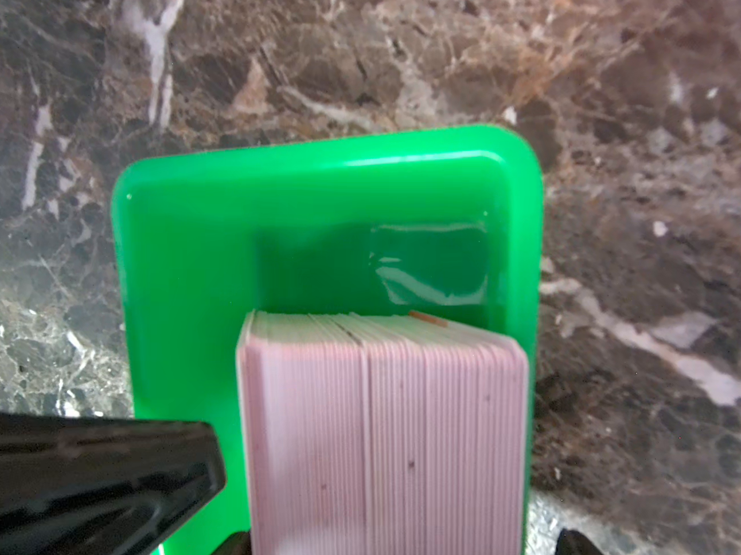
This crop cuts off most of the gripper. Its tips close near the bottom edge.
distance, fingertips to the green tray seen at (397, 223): 8 cm
